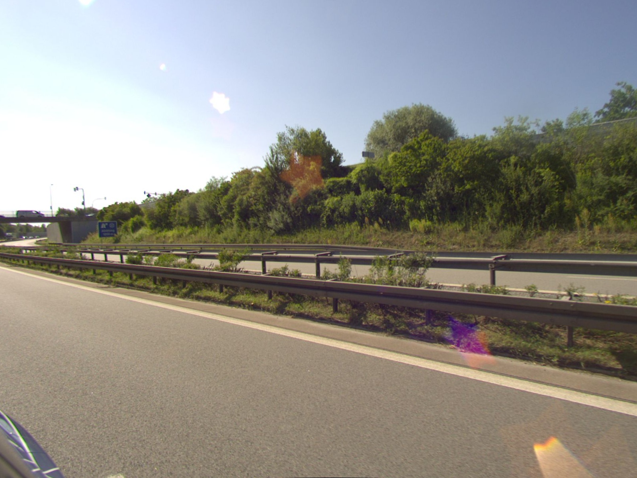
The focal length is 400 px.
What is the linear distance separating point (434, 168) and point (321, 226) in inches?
407

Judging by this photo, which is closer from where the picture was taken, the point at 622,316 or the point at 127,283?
the point at 622,316

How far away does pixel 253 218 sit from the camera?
39.2 m

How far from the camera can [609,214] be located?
18.8 meters

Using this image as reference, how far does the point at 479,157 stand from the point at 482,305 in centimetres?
2081

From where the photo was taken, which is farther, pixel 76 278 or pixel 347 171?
pixel 347 171

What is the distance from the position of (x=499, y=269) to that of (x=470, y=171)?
21.4 metres

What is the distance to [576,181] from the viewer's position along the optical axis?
20244 mm

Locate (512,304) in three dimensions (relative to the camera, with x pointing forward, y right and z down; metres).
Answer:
(4.94, 2.47, 0.81)

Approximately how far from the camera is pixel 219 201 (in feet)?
149

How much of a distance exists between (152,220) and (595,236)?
53.7 meters

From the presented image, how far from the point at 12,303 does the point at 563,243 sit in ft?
71.6

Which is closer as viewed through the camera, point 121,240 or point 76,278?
point 76,278

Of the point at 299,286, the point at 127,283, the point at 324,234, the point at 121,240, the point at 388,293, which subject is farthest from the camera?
the point at 121,240

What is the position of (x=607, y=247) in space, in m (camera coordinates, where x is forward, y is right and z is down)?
(17.75, 13.28, 0.36)

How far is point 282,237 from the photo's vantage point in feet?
113

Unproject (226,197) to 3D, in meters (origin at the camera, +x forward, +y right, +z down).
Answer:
(45.57, -10.42, -4.62)

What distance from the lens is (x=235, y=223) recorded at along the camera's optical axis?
40.0 metres

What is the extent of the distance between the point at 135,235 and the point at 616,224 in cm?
5925

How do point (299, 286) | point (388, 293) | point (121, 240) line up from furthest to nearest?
1. point (121, 240)
2. point (299, 286)
3. point (388, 293)

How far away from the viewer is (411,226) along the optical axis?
26.0m

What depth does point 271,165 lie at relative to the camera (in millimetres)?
38197

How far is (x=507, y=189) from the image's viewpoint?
878 inches
